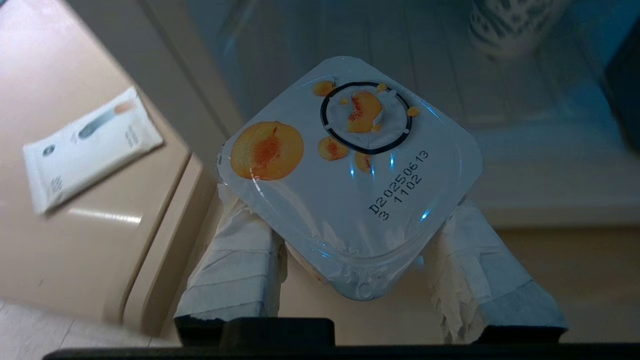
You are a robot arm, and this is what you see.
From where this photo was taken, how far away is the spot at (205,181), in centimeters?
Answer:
About 26.9 cm.
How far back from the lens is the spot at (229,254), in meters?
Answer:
About 0.085 m.
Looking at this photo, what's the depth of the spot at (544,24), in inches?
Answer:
About 8.3 in.
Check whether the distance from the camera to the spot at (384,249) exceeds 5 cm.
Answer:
Yep.
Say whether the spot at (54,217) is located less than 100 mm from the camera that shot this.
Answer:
Nope.
